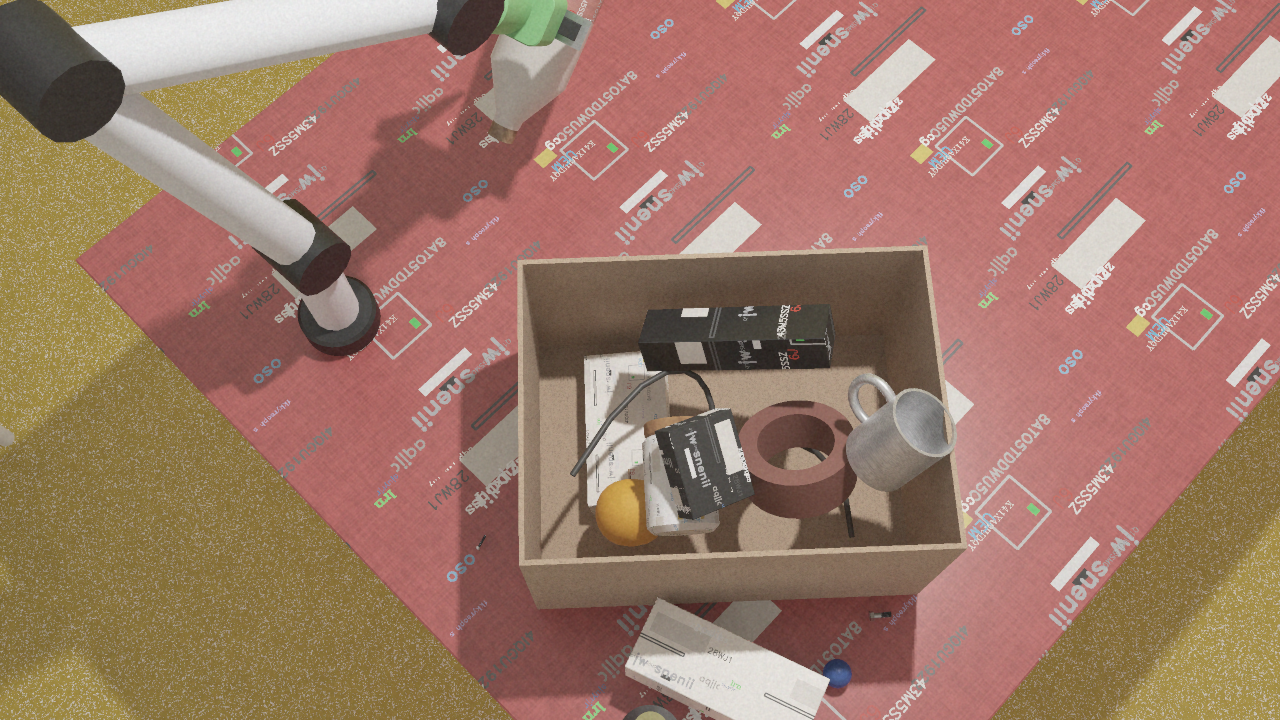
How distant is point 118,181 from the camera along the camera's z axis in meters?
2.420

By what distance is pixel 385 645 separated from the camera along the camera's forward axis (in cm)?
210.8

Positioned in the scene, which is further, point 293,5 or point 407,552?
point 407,552

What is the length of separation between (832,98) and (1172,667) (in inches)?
46.28

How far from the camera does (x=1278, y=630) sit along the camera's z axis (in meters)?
2.116

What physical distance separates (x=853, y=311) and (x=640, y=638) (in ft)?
1.373

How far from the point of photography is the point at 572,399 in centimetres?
141.5

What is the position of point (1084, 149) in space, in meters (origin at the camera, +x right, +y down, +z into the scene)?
(0.535, -0.254, 1.533)

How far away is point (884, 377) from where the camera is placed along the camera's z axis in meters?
1.424

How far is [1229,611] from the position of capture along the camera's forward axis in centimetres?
212.8

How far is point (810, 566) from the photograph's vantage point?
1.183 meters

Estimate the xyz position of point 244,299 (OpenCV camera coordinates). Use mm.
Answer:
(-454, -70, 1462)

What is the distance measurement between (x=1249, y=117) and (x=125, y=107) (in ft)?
4.216

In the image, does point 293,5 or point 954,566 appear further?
point 954,566

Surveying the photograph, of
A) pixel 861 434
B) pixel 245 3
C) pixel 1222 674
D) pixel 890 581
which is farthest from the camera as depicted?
pixel 1222 674

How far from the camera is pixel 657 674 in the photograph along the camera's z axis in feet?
4.079

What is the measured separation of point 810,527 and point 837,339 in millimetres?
221
